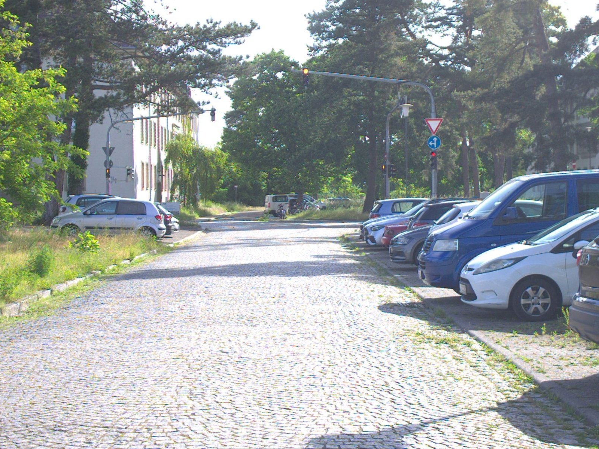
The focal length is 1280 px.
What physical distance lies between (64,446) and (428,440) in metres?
2.27

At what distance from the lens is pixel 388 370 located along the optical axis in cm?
1134

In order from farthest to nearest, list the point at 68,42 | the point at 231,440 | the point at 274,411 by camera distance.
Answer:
1. the point at 68,42
2. the point at 274,411
3. the point at 231,440

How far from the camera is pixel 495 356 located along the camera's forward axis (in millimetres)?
13178

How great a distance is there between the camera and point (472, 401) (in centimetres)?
987

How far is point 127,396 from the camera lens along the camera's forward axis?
9.61m

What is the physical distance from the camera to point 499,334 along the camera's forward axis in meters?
14.9

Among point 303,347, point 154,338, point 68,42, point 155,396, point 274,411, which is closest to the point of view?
point 274,411

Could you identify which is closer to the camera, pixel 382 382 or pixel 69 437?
pixel 69 437

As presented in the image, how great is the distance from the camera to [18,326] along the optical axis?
1614cm

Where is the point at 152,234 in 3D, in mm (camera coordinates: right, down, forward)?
(-4468, 313, 38815)

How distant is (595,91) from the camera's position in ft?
140

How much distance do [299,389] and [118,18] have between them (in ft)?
172

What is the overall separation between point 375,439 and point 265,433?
711 millimetres

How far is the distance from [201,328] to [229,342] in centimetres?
159

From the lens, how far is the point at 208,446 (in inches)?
305

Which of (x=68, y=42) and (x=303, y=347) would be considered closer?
(x=303, y=347)

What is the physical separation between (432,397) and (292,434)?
210cm

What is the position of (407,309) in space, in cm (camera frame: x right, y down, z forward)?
(155, 121, 1839)

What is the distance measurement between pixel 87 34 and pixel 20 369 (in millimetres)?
49328

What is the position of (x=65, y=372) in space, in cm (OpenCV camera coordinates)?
(-205, 129, 1121)

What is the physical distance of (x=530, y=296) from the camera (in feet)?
53.6

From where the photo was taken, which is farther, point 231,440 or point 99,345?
point 99,345
